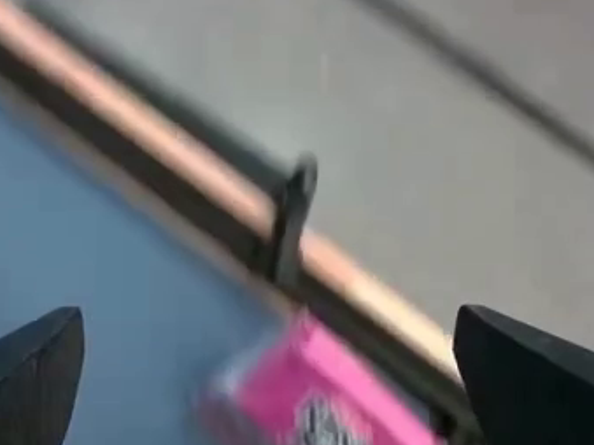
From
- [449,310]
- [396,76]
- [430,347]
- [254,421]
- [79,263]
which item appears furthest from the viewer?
[396,76]

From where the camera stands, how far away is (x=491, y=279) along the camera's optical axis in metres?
1.335

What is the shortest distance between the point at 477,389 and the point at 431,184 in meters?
1.303

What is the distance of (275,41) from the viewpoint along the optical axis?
1.390 meters

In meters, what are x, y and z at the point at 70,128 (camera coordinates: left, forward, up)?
(0.133, 0.322, 0.055)

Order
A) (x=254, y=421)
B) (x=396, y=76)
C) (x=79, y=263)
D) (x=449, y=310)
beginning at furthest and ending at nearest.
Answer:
(x=396, y=76) → (x=449, y=310) → (x=79, y=263) → (x=254, y=421)

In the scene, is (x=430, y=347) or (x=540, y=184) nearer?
(x=430, y=347)

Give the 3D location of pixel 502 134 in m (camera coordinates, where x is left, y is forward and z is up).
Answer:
(-0.501, 1.483, 0.218)

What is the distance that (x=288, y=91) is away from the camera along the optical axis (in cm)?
135.1

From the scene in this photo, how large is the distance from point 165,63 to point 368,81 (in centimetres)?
49.3

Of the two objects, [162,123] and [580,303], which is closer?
[162,123]

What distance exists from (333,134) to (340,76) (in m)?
0.161

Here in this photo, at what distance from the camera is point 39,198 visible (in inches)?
11.97

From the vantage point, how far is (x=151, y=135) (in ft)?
1.068

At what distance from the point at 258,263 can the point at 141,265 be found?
65mm

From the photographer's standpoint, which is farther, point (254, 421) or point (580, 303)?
point (580, 303)

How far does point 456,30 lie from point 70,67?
1.414 metres

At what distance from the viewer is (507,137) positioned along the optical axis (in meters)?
1.484

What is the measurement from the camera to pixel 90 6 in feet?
4.191

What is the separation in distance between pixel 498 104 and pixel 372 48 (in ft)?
1.149

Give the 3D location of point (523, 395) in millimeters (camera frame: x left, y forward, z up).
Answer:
(-35, 92, -27)

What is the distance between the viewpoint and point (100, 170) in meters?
0.320

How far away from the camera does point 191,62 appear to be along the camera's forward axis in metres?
1.299
